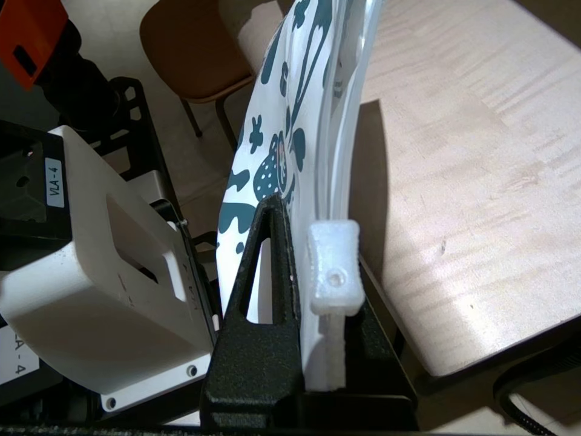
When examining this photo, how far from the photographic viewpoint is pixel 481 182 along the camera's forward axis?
290 mm

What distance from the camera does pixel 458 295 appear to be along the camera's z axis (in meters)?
0.26

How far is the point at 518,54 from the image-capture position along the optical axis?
0.33 meters

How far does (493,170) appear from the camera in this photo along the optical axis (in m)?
0.29

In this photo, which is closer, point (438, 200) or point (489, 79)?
point (438, 200)

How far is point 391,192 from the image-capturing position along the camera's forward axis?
30.2 cm

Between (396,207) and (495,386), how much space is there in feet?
2.55

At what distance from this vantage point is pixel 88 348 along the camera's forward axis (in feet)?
0.99

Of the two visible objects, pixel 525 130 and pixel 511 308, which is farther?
pixel 525 130

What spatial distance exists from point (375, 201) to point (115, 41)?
72.76 inches

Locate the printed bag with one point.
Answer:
(288, 91)

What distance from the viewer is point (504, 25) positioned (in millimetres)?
345

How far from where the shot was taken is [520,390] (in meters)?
0.90

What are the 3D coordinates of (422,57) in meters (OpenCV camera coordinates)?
(0.114, -0.140, 0.350)

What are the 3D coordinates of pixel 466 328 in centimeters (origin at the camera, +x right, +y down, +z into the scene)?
(10.9, 6.9, 25.2)

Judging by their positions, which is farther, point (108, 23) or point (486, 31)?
point (108, 23)

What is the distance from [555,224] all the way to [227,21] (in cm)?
38.7

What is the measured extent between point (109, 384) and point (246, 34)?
1.320ft
